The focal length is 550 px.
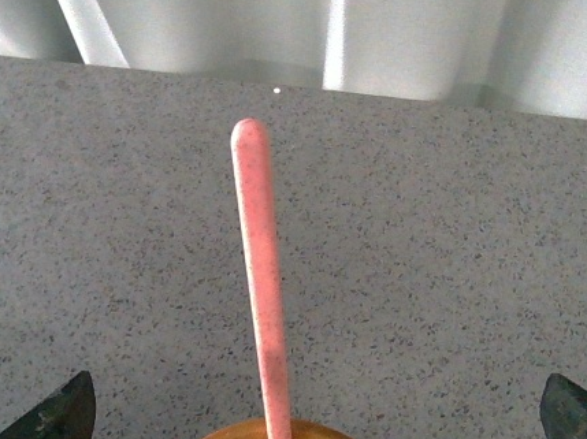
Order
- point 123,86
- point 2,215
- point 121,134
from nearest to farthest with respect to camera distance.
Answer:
point 2,215 → point 121,134 → point 123,86

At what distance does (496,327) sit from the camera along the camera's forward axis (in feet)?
0.988

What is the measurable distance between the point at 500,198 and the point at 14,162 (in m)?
0.336

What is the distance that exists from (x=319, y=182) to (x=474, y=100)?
0.143 meters

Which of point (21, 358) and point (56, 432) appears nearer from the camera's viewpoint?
point (56, 432)

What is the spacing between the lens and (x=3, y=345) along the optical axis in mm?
307

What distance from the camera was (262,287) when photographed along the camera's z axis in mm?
116

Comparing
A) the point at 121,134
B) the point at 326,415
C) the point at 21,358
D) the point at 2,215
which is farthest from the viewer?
the point at 121,134

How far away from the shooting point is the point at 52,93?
0.427 meters

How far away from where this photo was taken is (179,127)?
398 mm

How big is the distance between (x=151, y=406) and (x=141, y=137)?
19.9cm

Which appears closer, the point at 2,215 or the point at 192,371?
the point at 192,371

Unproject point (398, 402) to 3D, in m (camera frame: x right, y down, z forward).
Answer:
(0.054, 0.095, 0.279)

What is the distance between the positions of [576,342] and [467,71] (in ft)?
0.650

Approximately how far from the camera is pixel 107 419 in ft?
0.917

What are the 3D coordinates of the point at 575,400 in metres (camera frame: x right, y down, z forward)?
(0.047, 0.030, 0.090)

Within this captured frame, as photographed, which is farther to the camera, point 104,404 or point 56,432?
point 104,404

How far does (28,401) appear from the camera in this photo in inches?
11.32

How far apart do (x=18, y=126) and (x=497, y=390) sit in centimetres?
37.7

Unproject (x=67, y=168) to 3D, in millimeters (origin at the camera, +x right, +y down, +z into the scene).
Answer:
(-161, -36, 383)

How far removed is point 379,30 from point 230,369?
0.759 ft

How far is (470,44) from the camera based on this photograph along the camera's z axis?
1.233 feet

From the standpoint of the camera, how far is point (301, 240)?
0.338 metres
